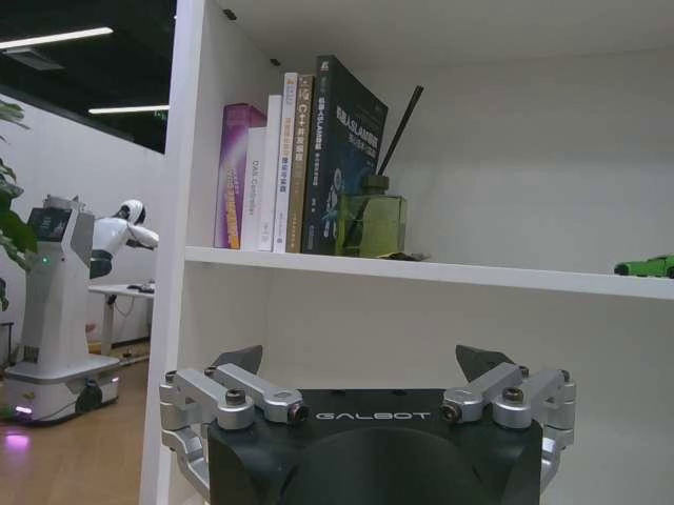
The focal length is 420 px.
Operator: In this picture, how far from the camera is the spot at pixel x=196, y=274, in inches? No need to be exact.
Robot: 21 inches
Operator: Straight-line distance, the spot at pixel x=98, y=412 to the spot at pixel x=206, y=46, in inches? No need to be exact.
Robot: 107 inches
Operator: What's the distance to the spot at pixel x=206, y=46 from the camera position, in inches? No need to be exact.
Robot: 21 inches
